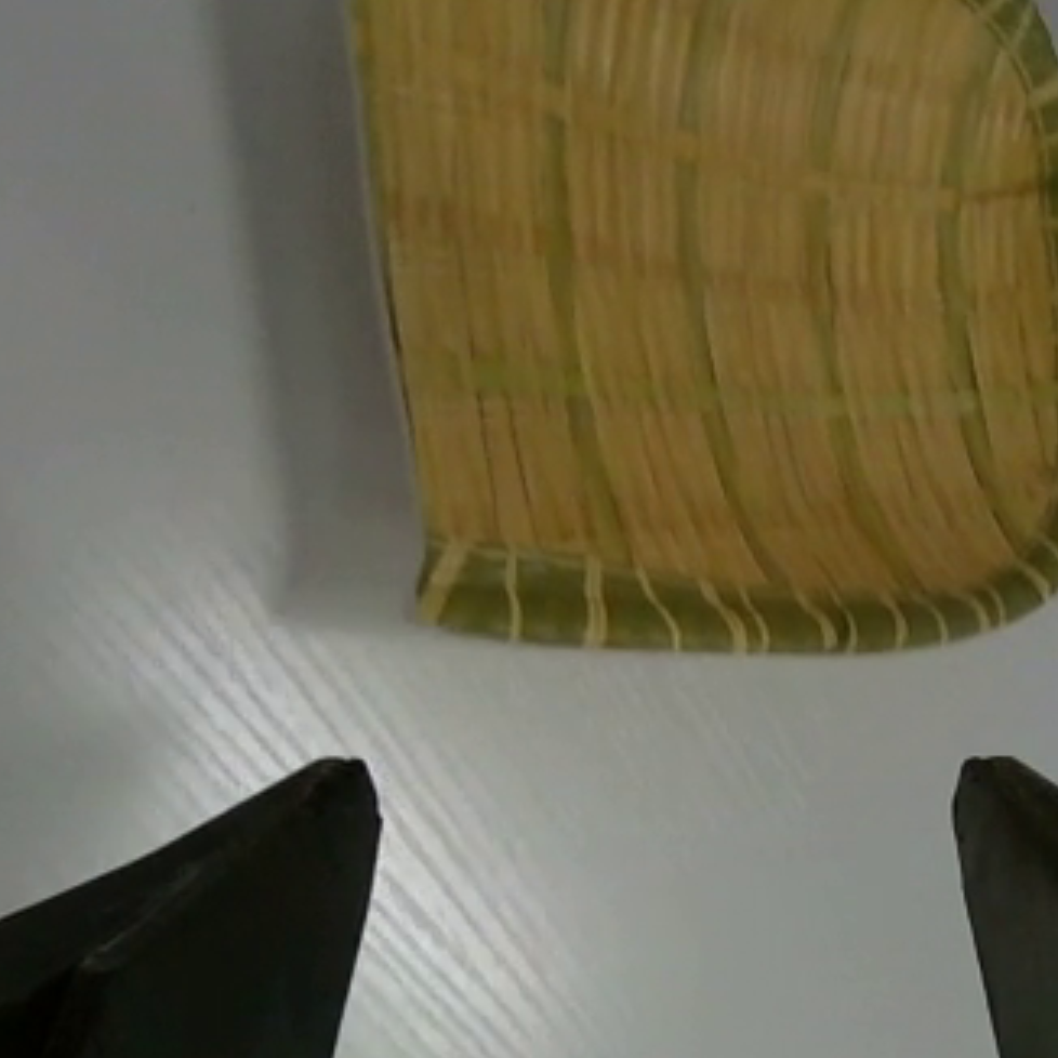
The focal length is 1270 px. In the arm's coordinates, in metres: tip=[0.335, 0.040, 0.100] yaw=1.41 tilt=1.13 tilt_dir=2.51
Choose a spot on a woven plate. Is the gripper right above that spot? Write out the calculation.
Woven plate: at (725, 173)
Going straight down, the gripper lands at: (305, 760)
Error right in the picture ≈ 0.088 m
Error up in the picture ≈ 0.123 m
Picture right, in the arm's axes = (cos(yaw), sin(yaw)) = (cos(1.41), sin(1.41)) = (0.160, 0.987)
Picture up, in the arm's axes = (-sin(yaw), cos(yaw)) = (-0.987, 0.160)
Move = error right · picture right + error up · picture up = 0.088 · (0.160, 0.987) + 0.123 · (-0.987, 0.160) = (-0.107, 0.107) m
Target = tip + move = (0.335, 0.040) + (-0.107, 0.107) = (0.228, 0.147) m
Length of the move = √((-0.107)² + 0.107²) = 0.151 m
Lined up (within 0.02 m)? 0.151 ≥ 0.02, so no
